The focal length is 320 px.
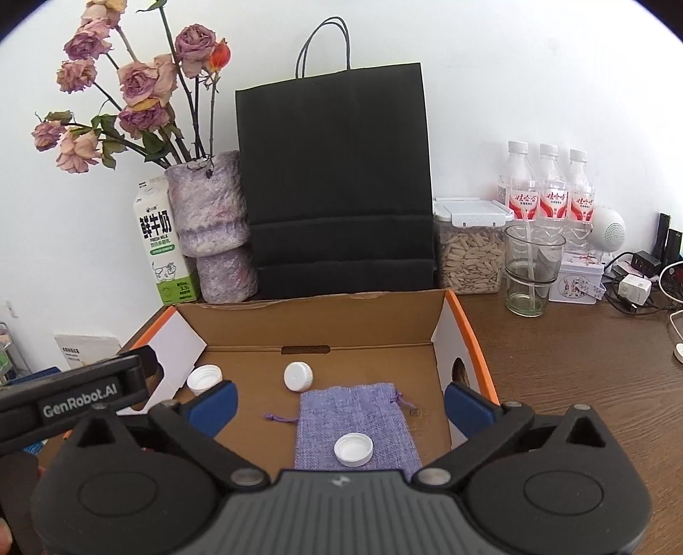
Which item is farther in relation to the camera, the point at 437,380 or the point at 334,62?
the point at 334,62

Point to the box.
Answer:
[307,320]

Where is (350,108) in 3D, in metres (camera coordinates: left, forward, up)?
(-0.010, 0.332, 0.244)

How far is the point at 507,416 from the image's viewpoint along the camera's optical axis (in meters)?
0.080

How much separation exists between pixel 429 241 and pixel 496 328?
139mm

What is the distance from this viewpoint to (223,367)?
0.345 metres

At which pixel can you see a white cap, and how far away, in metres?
(353, 449), 0.226 metres

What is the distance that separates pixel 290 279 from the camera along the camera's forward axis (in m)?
0.448

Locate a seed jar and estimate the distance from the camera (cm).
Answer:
(469, 247), 39.6 cm

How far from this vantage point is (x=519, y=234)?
1.223 ft

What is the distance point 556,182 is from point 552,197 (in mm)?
27

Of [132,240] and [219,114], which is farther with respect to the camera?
[132,240]

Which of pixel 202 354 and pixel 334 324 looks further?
pixel 202 354

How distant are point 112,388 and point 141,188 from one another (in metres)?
0.467

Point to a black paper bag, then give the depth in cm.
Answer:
[337,188], 38.3 cm

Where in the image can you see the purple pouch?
[363, 410]

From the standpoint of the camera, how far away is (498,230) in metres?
0.380

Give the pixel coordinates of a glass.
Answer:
(532, 273)

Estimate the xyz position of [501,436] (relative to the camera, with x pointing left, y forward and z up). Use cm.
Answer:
(-4.1, 6.9, -3.3)

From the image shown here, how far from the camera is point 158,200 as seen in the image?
1.407 ft

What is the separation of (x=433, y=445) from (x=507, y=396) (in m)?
0.092

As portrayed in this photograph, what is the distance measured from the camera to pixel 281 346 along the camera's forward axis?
1.199 feet

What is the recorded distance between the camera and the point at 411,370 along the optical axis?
31.3cm
